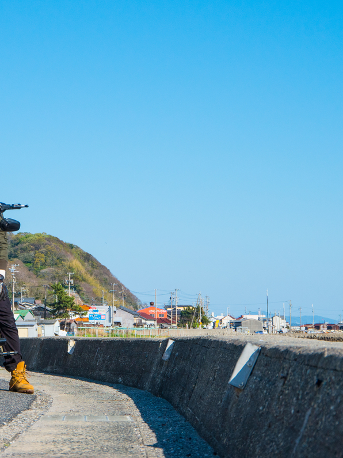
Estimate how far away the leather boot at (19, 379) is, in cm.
885.0
